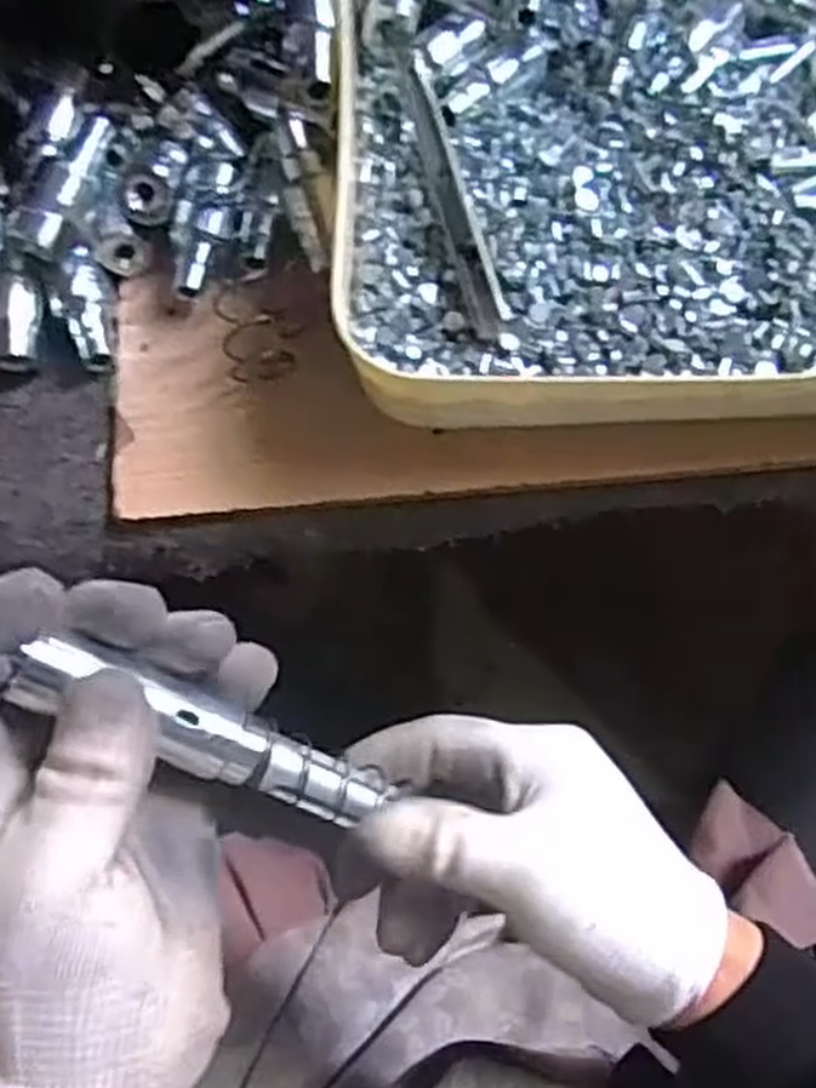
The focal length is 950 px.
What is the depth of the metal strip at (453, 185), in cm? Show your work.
Endpoints: (407, 63), (500, 343)
Real size ≈ 10.1 cm
Size in the image = √((500 − 407)² + (343 − 63)²) = 295 px
Depth = focal length × real size ÷ size in the image = 950 × 10.1 ÷ 295 = 32.5 cm
